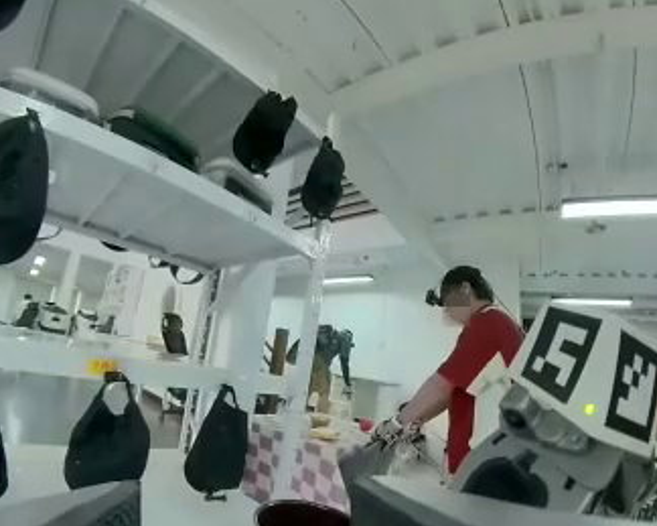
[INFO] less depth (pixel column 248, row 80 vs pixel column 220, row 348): Pixel column 248, row 80.
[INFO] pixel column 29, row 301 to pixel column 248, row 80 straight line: 203.6 in.
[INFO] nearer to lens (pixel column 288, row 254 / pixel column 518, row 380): Pixel column 518, row 380.
